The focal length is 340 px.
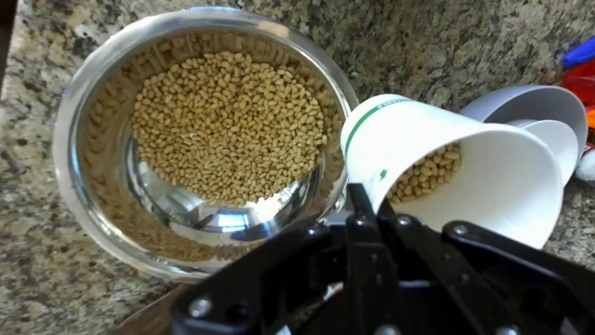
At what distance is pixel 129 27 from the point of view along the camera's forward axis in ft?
0.74

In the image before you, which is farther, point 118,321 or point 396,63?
point 118,321

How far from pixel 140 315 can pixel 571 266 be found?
0.44 meters

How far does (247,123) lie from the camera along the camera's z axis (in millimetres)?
330

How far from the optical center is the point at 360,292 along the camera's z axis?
0.08 metres

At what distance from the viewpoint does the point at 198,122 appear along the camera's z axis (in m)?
0.32

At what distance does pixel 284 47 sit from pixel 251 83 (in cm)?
6.2

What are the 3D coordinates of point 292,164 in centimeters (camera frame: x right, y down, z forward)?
(-0.7, -0.4, 34.7)

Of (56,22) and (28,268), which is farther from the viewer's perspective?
(28,268)

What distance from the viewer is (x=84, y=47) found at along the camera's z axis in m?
0.28

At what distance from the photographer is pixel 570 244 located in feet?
1.46

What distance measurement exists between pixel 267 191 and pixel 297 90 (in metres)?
0.12

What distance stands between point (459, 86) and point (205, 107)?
0.28m

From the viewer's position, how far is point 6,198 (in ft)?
1.04

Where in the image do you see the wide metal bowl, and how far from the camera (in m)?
(81, 153), 0.257 m

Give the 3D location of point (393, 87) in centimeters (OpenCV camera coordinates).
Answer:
(10.1, -8.7, 36.6)

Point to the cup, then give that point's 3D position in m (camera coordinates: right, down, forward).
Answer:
(399,135), at (0.046, -0.015, 0.156)

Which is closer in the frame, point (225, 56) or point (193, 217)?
point (225, 56)

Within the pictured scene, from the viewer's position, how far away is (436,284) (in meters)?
0.09
